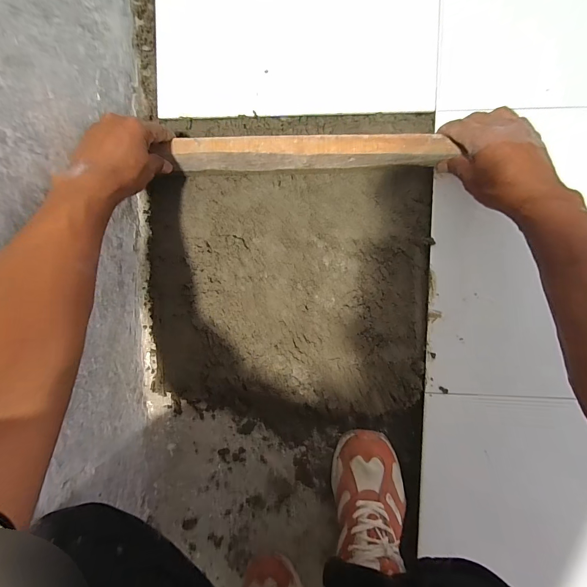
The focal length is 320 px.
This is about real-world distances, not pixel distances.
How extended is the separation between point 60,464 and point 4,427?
21.1 cm

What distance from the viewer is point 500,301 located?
2.017ft

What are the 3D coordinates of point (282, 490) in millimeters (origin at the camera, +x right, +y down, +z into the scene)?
(-18, 335, 531)

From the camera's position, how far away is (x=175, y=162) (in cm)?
44.3

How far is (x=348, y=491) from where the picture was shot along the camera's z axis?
461mm

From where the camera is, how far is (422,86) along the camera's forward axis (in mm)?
446

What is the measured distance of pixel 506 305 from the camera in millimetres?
607

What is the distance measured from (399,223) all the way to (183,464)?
52.6 cm

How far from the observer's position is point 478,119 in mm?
374

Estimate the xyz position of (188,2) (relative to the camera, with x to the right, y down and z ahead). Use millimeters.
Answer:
(-155, -428, 473)

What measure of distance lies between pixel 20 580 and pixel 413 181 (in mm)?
552

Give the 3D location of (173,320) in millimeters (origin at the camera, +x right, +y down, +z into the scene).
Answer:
(-186, 42, 487)

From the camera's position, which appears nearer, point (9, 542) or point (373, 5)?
point (9, 542)

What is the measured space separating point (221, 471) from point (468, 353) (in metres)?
0.554

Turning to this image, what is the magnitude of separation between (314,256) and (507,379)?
1.572 feet

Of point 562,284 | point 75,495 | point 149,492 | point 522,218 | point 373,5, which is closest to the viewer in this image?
point 562,284

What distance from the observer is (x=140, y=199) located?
1.620ft

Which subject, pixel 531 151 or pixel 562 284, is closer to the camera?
pixel 562 284

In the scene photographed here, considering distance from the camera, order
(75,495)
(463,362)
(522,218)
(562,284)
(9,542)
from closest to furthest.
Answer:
(9,542), (562,284), (522,218), (75,495), (463,362)

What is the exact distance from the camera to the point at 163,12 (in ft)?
1.542

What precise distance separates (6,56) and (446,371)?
847 mm

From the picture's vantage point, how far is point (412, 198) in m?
0.460

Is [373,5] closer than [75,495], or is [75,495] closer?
[75,495]
